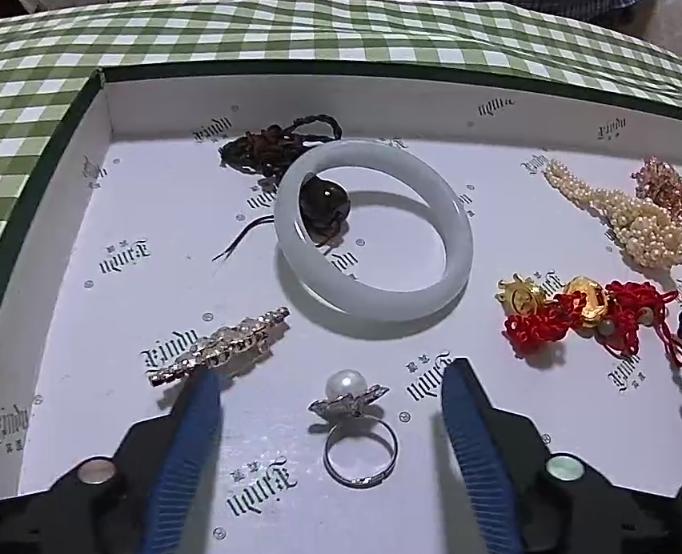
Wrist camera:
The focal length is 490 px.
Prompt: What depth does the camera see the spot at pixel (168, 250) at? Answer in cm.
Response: 16.1

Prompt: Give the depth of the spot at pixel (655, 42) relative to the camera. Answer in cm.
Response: 127.2

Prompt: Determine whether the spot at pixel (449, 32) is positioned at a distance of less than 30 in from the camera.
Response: yes

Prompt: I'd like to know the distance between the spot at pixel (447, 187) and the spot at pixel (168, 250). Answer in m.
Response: 0.101

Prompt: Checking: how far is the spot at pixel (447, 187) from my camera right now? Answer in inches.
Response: 6.8

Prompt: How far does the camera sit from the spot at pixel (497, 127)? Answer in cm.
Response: 21.6

